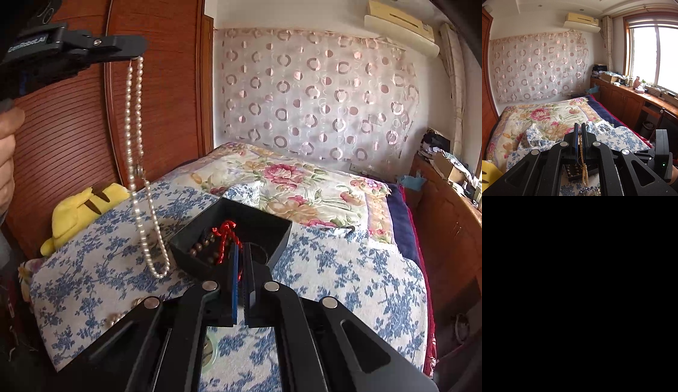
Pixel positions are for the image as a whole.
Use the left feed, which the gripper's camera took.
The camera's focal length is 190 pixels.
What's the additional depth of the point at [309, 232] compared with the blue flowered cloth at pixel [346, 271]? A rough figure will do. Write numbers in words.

Seventy-five millimetres.

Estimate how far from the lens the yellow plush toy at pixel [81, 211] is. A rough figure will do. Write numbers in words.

Four hundred eighty-nine millimetres.

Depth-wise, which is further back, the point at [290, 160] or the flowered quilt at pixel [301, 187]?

The point at [290, 160].

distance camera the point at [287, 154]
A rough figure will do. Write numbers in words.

Two thousand seventy-six millimetres.

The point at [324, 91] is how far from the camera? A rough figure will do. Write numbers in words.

One thousand five hundred eight millimetres.

